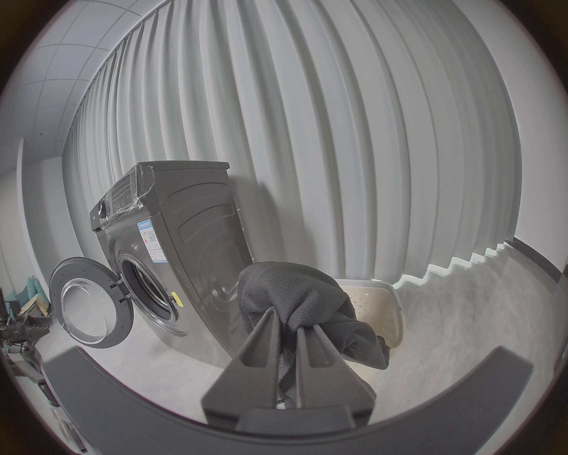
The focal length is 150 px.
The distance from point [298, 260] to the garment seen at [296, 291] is 808 millimetres.
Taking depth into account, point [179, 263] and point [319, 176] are 655 millimetres apart.
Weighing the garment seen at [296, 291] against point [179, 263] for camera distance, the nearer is the garment seen at [296, 291].
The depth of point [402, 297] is 714 millimetres.
